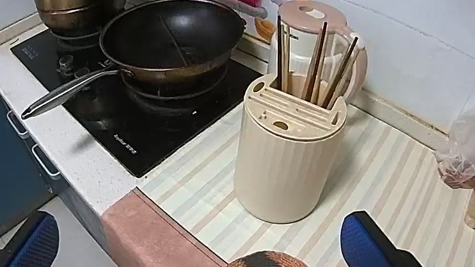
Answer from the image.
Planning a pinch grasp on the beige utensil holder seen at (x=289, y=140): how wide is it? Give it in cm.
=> Probably around 14.0 centimeters.
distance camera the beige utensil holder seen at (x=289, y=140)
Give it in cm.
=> Looks like 41.0 centimeters.
